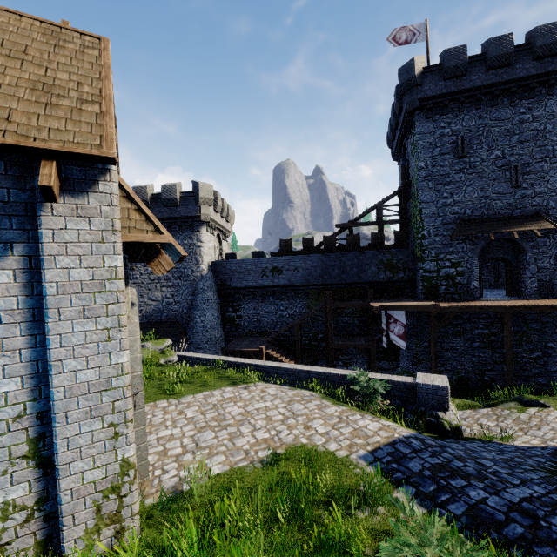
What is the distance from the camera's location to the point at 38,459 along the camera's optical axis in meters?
4.00

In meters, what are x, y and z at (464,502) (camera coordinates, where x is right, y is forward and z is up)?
(3.22, 4.83, -3.89)

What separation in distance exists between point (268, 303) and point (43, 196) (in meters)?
22.5

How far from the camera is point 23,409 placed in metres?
3.93

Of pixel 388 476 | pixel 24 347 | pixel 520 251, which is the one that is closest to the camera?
pixel 24 347

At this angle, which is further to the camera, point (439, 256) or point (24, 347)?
point (439, 256)

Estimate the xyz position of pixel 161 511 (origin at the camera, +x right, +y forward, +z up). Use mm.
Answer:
(-2085, 4961, -4147)

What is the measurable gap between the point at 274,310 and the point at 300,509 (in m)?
21.0

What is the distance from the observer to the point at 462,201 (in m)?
19.6

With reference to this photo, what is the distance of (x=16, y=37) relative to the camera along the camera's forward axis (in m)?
4.66

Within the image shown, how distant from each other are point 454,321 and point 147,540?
69.1 ft

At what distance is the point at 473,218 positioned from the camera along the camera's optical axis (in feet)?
63.9

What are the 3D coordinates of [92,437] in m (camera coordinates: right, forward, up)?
(-2.76, 4.13, -2.36)

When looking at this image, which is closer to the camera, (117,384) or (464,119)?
(117,384)

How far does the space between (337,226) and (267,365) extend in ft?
51.8

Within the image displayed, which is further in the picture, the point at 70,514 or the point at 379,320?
the point at 379,320

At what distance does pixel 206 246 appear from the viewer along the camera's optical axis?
25141 mm

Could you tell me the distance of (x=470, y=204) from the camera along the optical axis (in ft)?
64.0

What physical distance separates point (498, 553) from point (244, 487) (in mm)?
3799

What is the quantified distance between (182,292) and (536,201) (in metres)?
27.2

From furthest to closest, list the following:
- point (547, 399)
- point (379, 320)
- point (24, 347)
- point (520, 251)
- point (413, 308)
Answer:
point (379, 320) > point (520, 251) > point (413, 308) > point (547, 399) > point (24, 347)

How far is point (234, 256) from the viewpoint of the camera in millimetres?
30219

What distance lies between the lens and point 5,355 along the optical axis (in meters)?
3.84
